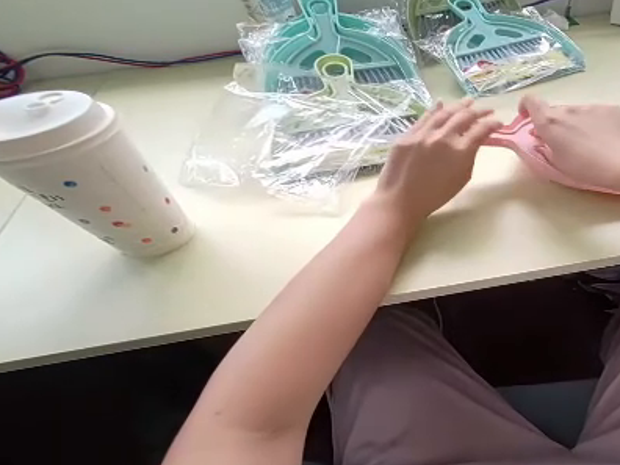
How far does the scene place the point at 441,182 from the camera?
37.0 cm

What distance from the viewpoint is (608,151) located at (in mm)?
300

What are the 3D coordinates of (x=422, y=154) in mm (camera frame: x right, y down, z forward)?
(79, -77, 362)

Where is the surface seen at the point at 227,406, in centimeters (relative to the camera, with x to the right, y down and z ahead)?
(-4.1, 12.0, 28.4)

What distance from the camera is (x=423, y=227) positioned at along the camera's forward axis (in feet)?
1.25

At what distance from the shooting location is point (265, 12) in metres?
0.67

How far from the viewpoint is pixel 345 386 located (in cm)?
54.1

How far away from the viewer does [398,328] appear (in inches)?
23.35

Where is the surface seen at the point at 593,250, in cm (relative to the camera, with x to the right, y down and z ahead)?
(22.0, 1.8, 35.4)

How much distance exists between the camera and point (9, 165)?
37.4cm

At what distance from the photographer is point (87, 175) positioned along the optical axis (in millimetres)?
393

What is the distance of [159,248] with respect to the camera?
1.522ft
